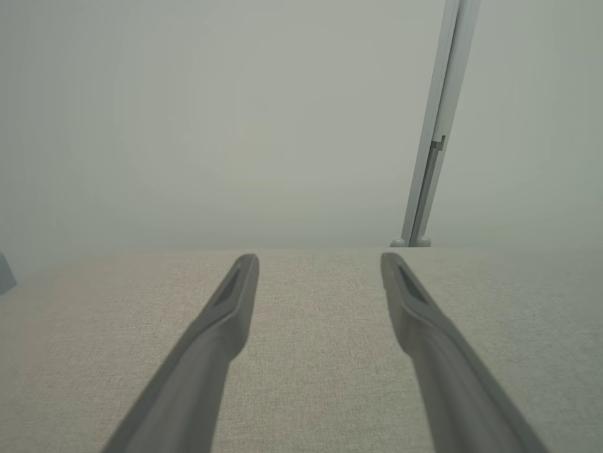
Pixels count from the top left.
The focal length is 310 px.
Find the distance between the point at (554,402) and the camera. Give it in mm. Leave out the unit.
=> 229
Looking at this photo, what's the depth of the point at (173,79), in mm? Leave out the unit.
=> 608
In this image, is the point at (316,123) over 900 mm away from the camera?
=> No
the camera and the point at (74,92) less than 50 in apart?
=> Yes
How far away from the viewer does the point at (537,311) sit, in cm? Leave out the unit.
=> 33.3
